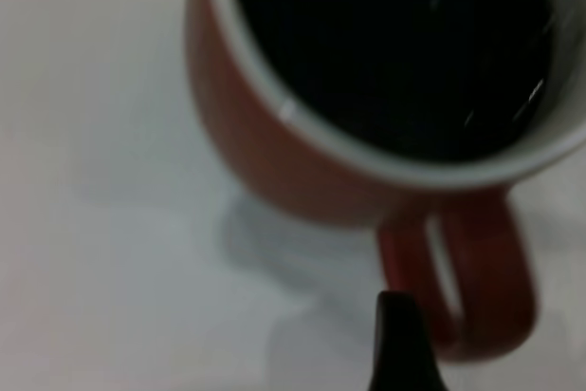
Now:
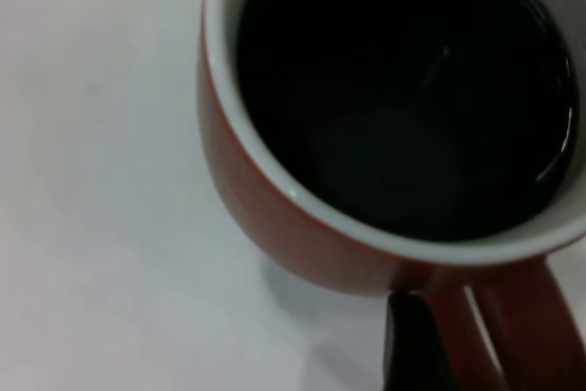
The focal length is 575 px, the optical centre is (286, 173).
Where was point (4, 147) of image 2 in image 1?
out of view
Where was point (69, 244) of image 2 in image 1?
[50, 123]
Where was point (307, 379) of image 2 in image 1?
[278, 264]
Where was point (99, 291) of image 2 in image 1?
[78, 171]
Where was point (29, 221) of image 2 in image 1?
[10, 98]
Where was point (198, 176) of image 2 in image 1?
[181, 66]
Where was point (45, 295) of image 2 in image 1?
[25, 171]
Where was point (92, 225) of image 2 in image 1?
[73, 106]
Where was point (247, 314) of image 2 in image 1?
[224, 202]
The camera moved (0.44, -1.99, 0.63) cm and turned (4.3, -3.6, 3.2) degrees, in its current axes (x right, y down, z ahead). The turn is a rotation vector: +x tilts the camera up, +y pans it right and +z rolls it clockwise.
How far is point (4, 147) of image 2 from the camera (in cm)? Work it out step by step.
Same point in image 1: out of view, so can't triangulate
Depth by eye: about 18.3 cm
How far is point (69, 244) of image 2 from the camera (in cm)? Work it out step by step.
Same point in image 1: (50, 123)
Lens distortion: small
Without the rotation = (50, 123) rotated by (-4.3, 3.6, -3.2) degrees = (91, 179)
Disparity in y = 179 - 244 = -65 px
Pixels from centre = 179 - 173 = 6 px
Depth = (focal length * move down - pixels from centre * move ahead) / disparity = (575 * (-1.99) - 6 * 0.63) / (-65) = (-1144.25 - 3.78) / (-65) = -1148.03 / (-65) = 17.7 cm
